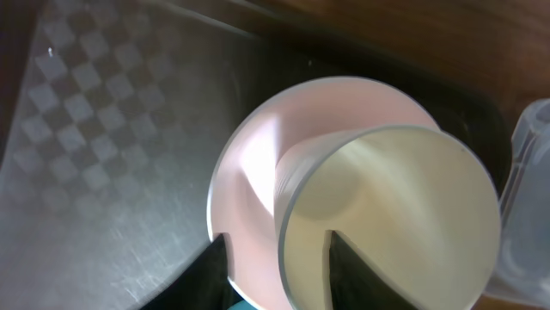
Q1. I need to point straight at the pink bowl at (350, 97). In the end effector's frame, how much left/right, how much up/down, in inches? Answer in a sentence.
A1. The in-plane displacement from the gripper axis to the pink bowl at (350, 97) amounts to 1.6 in right and 1.4 in up.

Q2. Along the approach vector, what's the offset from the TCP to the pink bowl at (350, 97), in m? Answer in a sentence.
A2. Along where the gripper points, the separation between its tips and the pink bowl at (350, 97) is 0.077 m.

